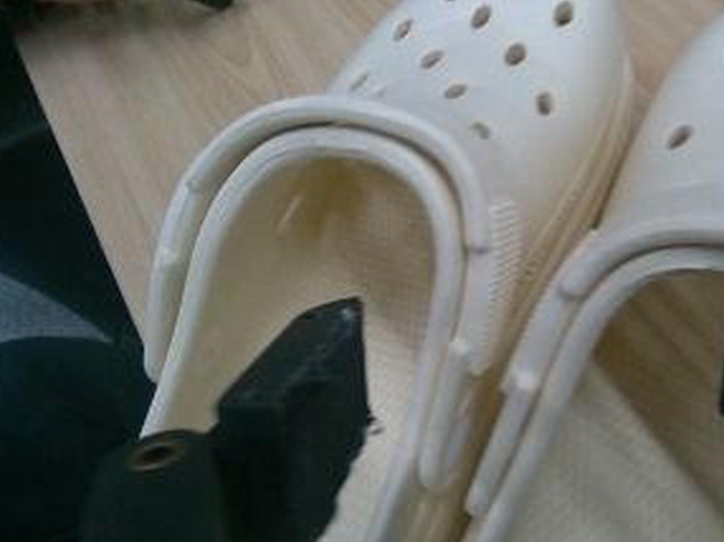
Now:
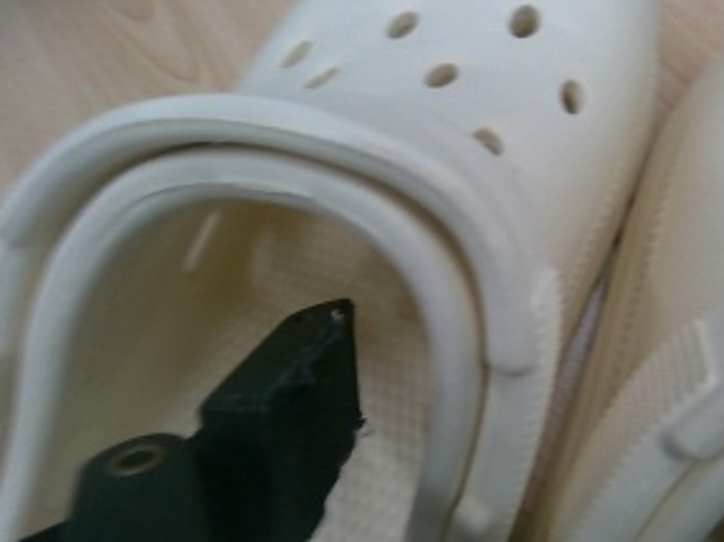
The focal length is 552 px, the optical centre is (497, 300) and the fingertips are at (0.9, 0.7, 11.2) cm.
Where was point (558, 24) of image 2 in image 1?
[539, 55]
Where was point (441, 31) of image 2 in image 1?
[457, 62]
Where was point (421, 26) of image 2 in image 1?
[443, 59]
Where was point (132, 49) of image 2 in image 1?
[235, 86]
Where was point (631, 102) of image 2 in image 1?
[597, 111]
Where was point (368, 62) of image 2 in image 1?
[407, 83]
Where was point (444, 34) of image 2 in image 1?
[459, 64]
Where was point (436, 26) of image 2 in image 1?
[454, 59]
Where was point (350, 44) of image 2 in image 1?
[396, 73]
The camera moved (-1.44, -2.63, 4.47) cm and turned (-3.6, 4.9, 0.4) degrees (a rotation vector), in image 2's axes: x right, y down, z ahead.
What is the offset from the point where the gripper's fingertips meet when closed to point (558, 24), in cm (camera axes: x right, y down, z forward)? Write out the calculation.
Same point in image 1: (539, 55)
Lens distortion: small
With the camera's turn undone = (539, 55) rotated by (3.6, -4.9, -0.4) degrees = (490, 13)
Disparity in x = 490 - 558 = -68 px
Pixels from centre = 490 - 497 = -7 px
Depth = (focal length * move right - pixels from centre * move ahead) / disparity = (552 * (-1.44) - (-7) * 4.47) / (-68) = (-794.88 - (-31.29)) / (-68) = -763.59 / (-68) = 11.2 cm
Right of the camera = (x - centre x) * depth / focal length = (558 - 497) * 11.2 / 552 = 1.2 cm
Down from the camera = (y - centre y) * depth / focal length = (24 - 300) * 11.2 / 552 = -5.6 cm
Offset = (right, down, depth) - fingertips = (1.2, -5.6, 11.2) - (0.9, 0.7, 11.2) = (0.3, -6.3, 0.0) cm
Would the fingertips close on that exact spot? no
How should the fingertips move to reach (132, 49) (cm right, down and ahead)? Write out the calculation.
Same point in image 1: (235, 86)
Lens distortion: small
With the camera's turn undone = (235, 86) rotated by (3.6, -4.9, -0.4) degrees = (164, 36)
Disparity in x = 164 - 132 = 32 px
Pixels from centre = 164 - 497 = -333 px
Depth = (focal length * move right - pixels from centre * move ahead) / disparity = (552 * (-1.44) - (-333) * 4.47) / 32 = (-794.88 - (-1488.51)) / 32 = 693.63 / 32 = 21.7 cm
Right of the camera ≈ -14.5 cm
Down from the camera ≈ -10.0 cm
Offset = (right, down, depth) - fingertips = (-14.5, -10.0, 21.7) - (0.9, 0.7, 11.2) = (-15.4, -10.7, 10.5) cm
Would the fingertips close on that exact spot? no
